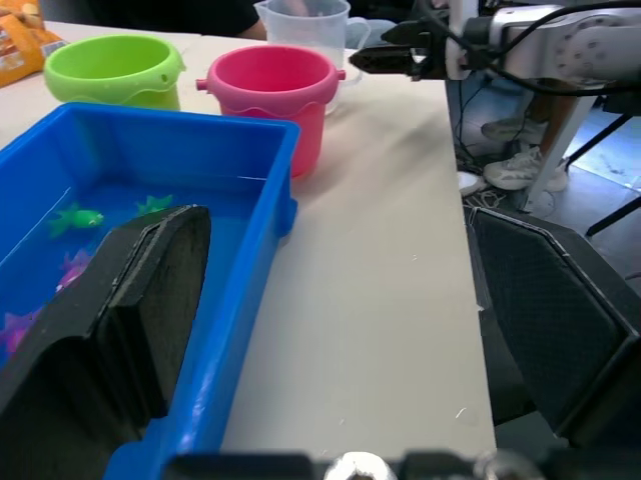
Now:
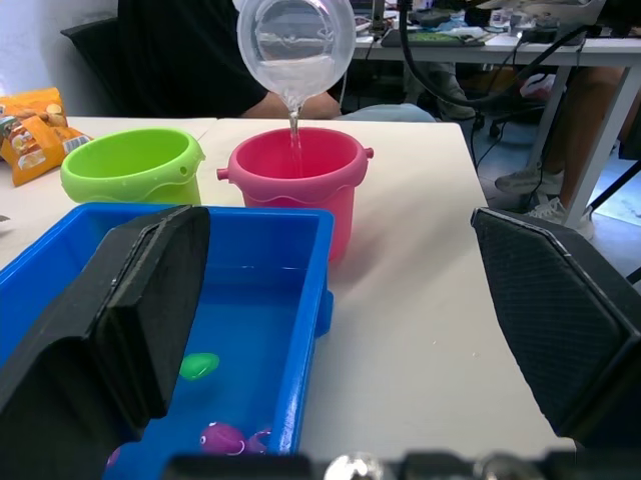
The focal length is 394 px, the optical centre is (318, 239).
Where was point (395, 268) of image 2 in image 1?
[356, 185]
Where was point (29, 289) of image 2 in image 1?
[21, 175]
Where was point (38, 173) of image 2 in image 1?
[18, 77]
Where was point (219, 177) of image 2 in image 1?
[198, 87]
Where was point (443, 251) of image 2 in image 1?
[402, 173]
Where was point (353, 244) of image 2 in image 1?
[321, 162]
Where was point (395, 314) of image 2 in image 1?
[350, 222]
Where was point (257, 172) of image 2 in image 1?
[234, 84]
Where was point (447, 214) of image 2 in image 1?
[412, 142]
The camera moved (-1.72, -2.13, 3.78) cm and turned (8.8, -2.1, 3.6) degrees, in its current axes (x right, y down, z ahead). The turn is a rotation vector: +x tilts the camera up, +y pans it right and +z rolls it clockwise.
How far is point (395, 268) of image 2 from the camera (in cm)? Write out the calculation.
In image 1: (356, 185)
Lens distortion: small
Without the rotation = (356, 185) rotated by (-8.8, 2.1, -3.6) degrees = (369, 243)
Shift in x = 369 − 395 = -26 px
Pixels from centre = 369 − 318 = 51 px
Depth = (focal length × move right − pixels from centre × move ahead) / shift = (394 × (-1.72) − 51 × 3.78) / (-26) = (-677.68 − 192.78) / (-26) = -870.46 / (-26) = 33.5 cm
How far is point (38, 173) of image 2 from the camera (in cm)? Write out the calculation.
In image 1: (18, 77)
Lens distortion: small
Without the rotation = (18, 77) rotated by (-8.8, 2.1, -3.6) degrees = (46, 164)
Shift in y = 164 − 173 = -9 px, too small to triangulate
Estimated depth ≈ 51.4 cm
